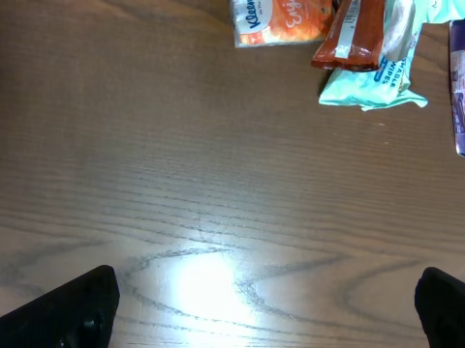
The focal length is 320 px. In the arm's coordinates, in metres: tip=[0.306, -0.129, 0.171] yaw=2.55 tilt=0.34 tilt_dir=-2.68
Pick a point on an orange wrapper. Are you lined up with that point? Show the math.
Orange wrapper: at (274, 22)
Where the gripper would land: (228, 179)
Error right in the image ~ 0.031 m
Error up in the image ~ 0.119 m
Image right, in the arm's axes = (cos(yaw), sin(yaw)) = (cos(2.55), sin(2.55)) = (-0.830, 0.558)
Image up, in the arm's axes = (-sin(yaw), cos(yaw)) = (-0.558, -0.830)
Move = error right * image right + error up * image up = 0.031 * (-0.830, 0.558) + 0.119 * (-0.558, -0.830) = (-0.092, -0.081) m
Goal = tip + move = (0.306, -0.129) + (-0.092, -0.081) = (0.214, -0.210) m
Length of the move = sqrt((-0.092)**2 + (-0.081)**2) = 0.123 m
Lined up (within 0.02 m)? 0.123 >= 0.02, so no
